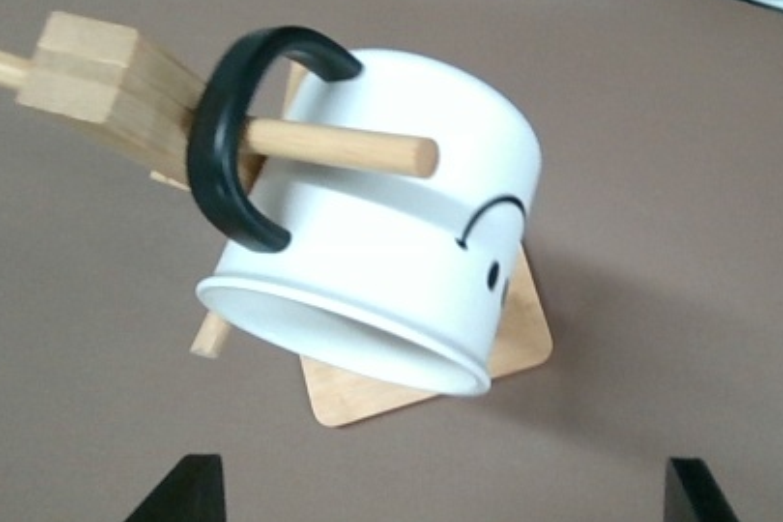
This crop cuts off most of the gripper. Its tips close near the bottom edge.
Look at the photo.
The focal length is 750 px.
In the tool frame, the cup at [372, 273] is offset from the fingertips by 2.1 cm to the left, 4.4 cm up and 3.7 cm forward.
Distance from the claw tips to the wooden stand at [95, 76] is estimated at 12.7 cm.
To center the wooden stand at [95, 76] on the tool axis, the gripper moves 8.4 cm to the left and 9.4 cm up.
